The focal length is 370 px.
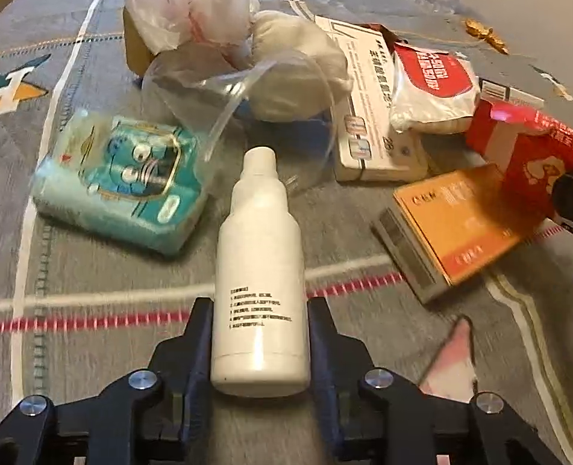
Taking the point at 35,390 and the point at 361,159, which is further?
the point at 361,159

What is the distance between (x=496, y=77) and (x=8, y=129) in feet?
1.409

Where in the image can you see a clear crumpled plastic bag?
(238, 94)

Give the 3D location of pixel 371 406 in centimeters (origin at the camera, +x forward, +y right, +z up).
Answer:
(7.6, 2.0, -3.9)

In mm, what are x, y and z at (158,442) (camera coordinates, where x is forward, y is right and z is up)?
(67, -26, -46)

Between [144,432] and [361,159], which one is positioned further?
[361,159]

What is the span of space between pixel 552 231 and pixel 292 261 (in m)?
0.186

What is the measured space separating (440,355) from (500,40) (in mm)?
472

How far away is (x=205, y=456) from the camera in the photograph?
10.0 centimetres

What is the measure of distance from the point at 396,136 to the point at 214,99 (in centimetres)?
9.7

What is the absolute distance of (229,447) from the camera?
0.342ft

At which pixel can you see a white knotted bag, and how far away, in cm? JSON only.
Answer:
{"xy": [191, 4], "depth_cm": 13.0}

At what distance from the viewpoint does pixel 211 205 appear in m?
0.161

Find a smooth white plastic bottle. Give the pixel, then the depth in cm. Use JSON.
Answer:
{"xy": [261, 270], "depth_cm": 11.0}

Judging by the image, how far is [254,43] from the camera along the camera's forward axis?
0.151 meters

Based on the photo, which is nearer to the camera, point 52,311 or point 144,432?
point 144,432

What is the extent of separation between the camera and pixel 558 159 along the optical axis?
0.117 meters

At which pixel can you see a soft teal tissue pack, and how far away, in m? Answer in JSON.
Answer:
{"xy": [125, 178], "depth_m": 0.139}

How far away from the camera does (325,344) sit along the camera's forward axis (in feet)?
0.316

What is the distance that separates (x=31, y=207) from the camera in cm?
14.2

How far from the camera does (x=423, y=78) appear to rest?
0.193 metres
